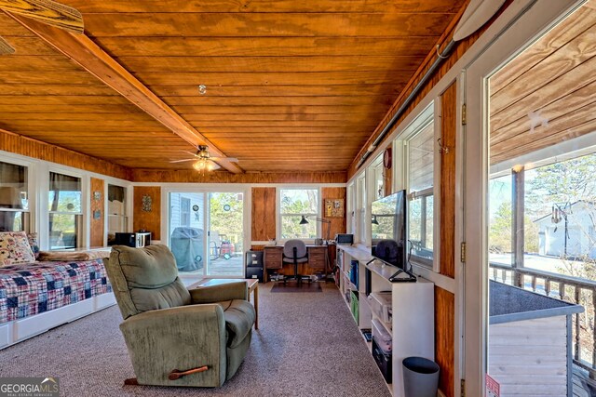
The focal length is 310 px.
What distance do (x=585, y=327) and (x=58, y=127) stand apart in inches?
189

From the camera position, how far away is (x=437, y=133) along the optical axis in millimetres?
1954

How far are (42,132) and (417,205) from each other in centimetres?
450

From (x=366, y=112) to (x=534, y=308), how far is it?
7.29ft

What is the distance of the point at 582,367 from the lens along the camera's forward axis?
1051 mm

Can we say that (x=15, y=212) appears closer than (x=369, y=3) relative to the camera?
No

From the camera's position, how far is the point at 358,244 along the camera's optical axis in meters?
4.95

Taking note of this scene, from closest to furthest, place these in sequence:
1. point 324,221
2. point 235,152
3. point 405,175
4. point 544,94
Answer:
point 544,94 → point 405,175 → point 235,152 → point 324,221

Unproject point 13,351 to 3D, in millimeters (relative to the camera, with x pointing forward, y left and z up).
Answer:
(2816, 2606, -1407)

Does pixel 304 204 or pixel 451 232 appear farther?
pixel 304 204

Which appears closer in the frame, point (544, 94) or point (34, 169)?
point (544, 94)

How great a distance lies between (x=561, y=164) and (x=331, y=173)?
546 cm

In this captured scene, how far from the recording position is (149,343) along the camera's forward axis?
216 cm

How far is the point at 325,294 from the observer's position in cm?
500

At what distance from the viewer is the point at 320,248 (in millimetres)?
5957

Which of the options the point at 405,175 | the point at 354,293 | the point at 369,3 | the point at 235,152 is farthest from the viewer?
the point at 235,152

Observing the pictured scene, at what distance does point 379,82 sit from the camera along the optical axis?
2.40 m

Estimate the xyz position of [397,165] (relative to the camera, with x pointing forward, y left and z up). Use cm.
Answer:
(286, -92, 30)

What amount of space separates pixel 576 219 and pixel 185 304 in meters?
2.73

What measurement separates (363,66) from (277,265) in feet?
14.9

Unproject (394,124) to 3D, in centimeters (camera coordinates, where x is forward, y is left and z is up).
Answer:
(284, -89, 69)

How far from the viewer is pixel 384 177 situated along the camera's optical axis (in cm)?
331

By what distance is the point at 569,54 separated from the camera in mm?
1061
